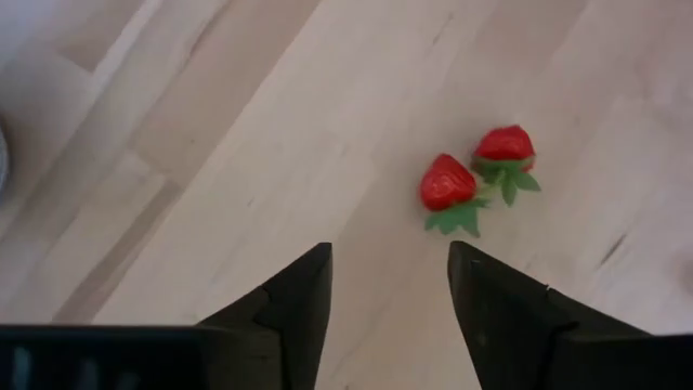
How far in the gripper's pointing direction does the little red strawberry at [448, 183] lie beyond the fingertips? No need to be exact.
About 3 in.
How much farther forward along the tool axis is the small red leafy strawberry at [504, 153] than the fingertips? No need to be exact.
The small red leafy strawberry at [504, 153] is 4 in ahead.
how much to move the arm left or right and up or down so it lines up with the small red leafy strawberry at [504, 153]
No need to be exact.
I'd say 3 in right and 1 in up.
